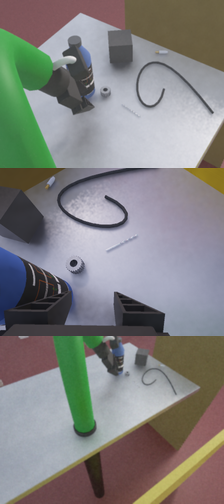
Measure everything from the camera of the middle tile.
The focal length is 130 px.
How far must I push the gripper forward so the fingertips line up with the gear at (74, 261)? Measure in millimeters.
Roughly 71 millimeters.
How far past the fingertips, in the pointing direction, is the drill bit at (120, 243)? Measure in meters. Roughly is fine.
0.08 meters ahead.
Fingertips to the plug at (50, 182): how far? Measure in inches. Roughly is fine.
approx 11 inches
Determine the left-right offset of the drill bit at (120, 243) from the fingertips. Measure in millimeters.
Roughly 40 millimeters to the right.
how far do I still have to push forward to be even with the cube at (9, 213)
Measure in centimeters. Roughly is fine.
7 centimeters along the approach axis.
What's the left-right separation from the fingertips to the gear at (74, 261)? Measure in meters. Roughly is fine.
For the gear at (74, 261): 0.04 meters to the left.
